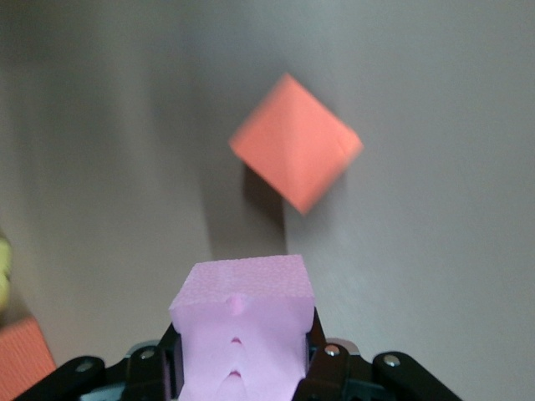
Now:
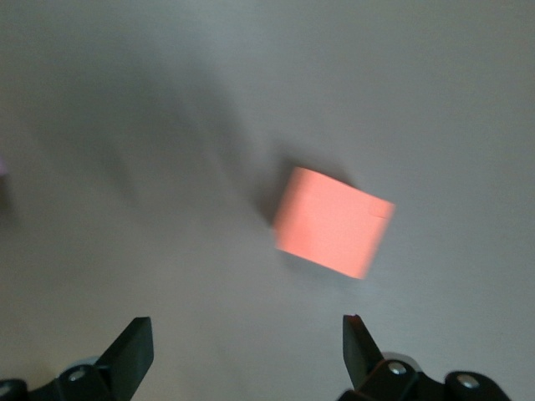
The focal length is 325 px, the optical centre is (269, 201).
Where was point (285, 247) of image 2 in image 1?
[238, 148]
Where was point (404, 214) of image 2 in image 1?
[384, 183]
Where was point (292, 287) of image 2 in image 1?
[242, 218]
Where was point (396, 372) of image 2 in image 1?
on the gripper
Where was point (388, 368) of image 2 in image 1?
on the gripper
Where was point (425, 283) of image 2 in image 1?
[382, 267]
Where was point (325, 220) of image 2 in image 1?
[287, 133]
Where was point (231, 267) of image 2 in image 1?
[189, 174]
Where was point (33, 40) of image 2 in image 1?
out of view
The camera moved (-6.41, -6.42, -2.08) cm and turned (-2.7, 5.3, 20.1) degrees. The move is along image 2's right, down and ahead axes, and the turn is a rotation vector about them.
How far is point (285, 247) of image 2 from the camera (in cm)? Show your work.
Match in image 1: (238, 148)
Lens distortion: small
With the camera's turn undone = (238, 148) rotated by (2.7, -5.3, -20.1) degrees = (188, 151)
Parallax in x = 188 - 285 = -97 px
Pixels from centre = 188 - 269 = -81 px
Depth = (focal length * move right - pixels from centre * move ahead) / parallax = (325 * (-6.41) - (-81) * (-2.08)) / (-97) = (-2083.25 - 168.48) / (-97) = -2251.73 / (-97) = 23.2 cm
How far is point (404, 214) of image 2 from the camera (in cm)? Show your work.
Match in image 1: (384, 183)
Lens distortion: small
With the camera's turn undone = (384, 183) rotated by (2.7, -5.3, -20.1) degrees = (337, 136)
Parallax in y = 136 - 214 = -78 px
Pixels from centre = 136 - 201 = -65 px
Depth = (focal length * move down - pixels from centre * move ahead) / parallax = (325 * (-6.42) - (-65) * (-2.08)) / (-78) = (-2086.5 - 135.2) / (-78) = -2221.7 / (-78) = 28.5 cm
